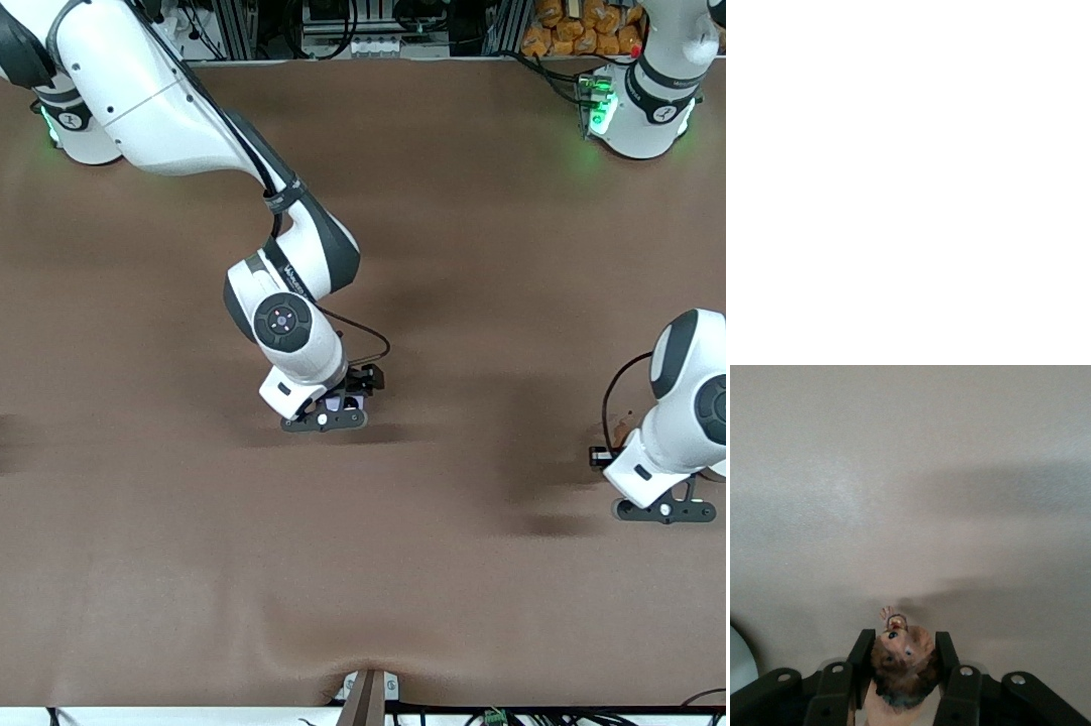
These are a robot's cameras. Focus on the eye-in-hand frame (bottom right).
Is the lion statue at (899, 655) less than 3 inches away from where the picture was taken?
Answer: no
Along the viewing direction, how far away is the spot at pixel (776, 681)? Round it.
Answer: approximately 4 inches
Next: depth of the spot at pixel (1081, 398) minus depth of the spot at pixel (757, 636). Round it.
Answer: approximately -2 inches
